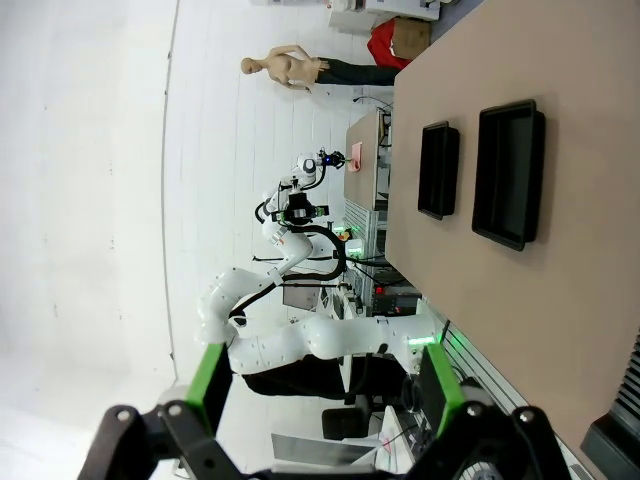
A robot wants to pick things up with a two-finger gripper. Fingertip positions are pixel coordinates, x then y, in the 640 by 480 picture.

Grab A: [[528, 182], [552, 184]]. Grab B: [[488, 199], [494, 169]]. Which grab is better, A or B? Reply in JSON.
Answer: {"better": "A", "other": "too_narrow"}

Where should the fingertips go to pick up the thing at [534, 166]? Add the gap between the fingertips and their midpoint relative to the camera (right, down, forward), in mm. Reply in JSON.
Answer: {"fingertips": [[517, 217], [520, 266]], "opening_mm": 68, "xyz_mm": [270, -12, 431]}

